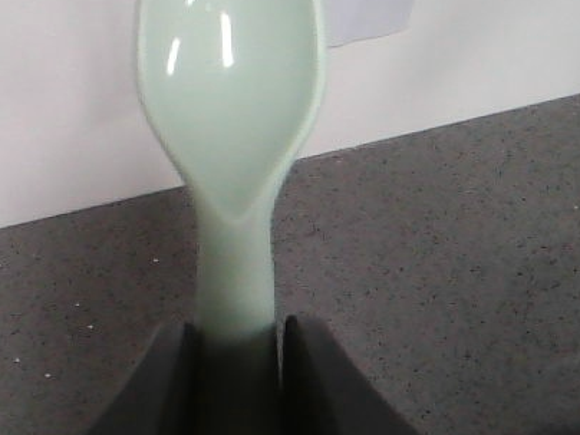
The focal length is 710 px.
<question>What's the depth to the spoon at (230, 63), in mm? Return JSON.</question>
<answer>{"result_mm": 132}</answer>
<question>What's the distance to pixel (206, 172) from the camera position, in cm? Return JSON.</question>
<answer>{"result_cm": 12.3}</answer>
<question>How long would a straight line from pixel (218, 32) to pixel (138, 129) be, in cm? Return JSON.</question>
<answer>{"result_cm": 39.2}</answer>
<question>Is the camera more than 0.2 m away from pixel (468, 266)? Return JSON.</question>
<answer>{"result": true}</answer>
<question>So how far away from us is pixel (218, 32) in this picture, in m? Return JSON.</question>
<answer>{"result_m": 0.134}</answer>
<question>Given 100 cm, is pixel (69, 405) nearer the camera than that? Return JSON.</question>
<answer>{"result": true}</answer>
